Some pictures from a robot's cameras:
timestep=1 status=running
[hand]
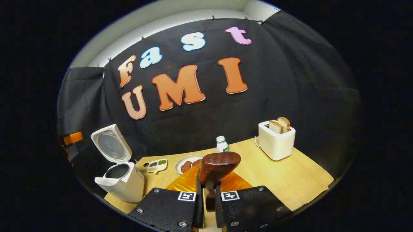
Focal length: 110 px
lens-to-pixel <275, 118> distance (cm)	70.3
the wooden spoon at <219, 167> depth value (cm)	6.9
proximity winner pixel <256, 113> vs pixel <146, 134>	pixel <256, 113>
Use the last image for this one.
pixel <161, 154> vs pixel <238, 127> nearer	pixel <238, 127>
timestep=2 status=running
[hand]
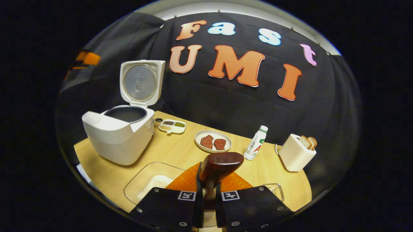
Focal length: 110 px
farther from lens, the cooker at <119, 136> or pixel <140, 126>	pixel <140, 126>
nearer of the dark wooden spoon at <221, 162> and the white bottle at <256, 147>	dark wooden spoon
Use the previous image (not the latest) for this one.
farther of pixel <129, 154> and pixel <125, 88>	pixel <125, 88>
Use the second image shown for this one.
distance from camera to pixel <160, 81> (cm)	37.5
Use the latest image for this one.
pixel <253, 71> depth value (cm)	59.1
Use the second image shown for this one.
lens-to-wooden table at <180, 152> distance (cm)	43.2
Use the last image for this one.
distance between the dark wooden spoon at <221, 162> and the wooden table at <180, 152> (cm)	40.7
